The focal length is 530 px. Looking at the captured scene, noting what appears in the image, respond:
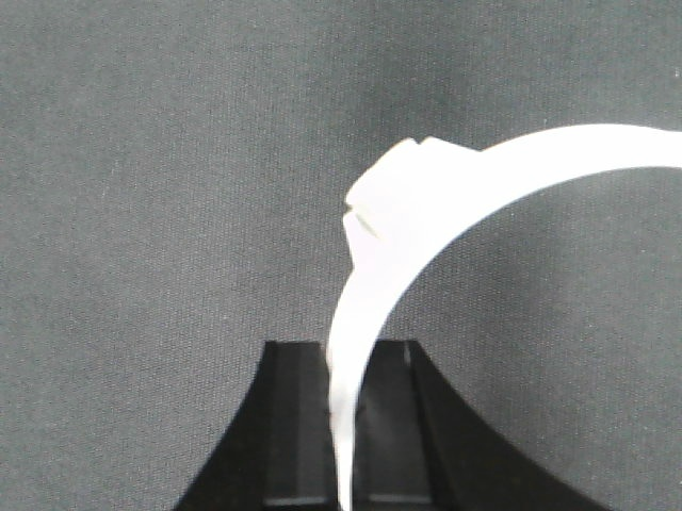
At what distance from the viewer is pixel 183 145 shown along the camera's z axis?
31.6cm

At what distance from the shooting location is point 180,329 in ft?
1.03

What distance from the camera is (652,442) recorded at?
27.6cm

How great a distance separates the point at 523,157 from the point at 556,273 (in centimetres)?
20.1

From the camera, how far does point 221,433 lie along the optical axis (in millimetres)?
308

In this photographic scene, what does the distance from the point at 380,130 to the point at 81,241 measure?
193 mm

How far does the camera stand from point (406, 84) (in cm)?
29.8

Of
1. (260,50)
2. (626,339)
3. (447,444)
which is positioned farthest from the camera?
(260,50)

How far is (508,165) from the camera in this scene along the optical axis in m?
0.10

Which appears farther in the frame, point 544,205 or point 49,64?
point 49,64

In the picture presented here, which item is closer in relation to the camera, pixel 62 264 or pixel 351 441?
pixel 351 441

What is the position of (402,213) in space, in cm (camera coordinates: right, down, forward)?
(1.3, -0.5, 10.9)

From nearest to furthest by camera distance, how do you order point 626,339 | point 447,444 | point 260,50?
point 447,444, point 626,339, point 260,50

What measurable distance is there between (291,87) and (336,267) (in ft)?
0.35

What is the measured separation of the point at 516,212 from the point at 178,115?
0.20 meters

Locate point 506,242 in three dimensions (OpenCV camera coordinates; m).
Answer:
(0.091, 0.002, 0.289)

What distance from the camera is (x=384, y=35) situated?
30.1cm

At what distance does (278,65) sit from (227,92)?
34 mm

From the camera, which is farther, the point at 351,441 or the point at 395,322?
the point at 395,322

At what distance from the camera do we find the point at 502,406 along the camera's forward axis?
0.29m

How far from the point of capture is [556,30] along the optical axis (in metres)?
0.29

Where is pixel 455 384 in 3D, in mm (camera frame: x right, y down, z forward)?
(63, 81, 290)

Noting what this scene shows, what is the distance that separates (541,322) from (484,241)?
0.05m
